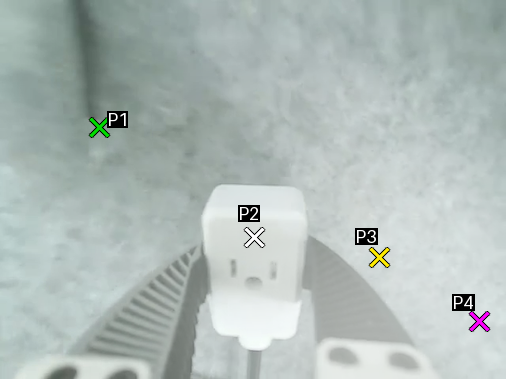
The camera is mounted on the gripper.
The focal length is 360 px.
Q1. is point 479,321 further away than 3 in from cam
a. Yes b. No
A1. a. Yes

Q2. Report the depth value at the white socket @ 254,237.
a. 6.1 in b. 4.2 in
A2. b. 4.2 in

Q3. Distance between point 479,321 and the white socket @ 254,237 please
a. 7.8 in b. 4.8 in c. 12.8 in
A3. b. 4.8 in

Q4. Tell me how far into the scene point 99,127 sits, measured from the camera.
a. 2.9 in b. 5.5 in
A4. b. 5.5 in

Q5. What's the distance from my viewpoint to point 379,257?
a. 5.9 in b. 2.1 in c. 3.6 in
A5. a. 5.9 in

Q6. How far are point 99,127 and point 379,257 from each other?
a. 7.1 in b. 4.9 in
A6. b. 4.9 in

